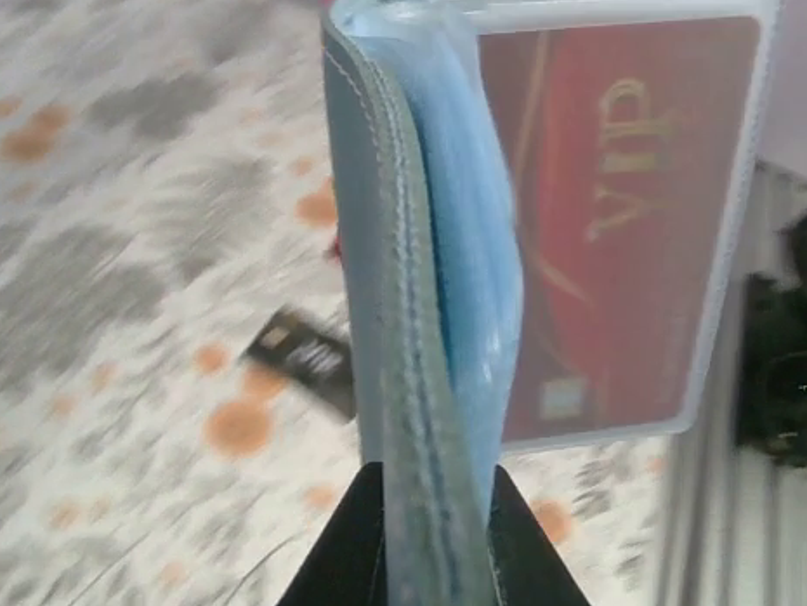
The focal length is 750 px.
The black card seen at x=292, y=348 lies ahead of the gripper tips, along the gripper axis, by 36.6 cm.
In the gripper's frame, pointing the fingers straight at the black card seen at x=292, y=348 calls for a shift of 9.6 cm to the left and 22.0 cm down.
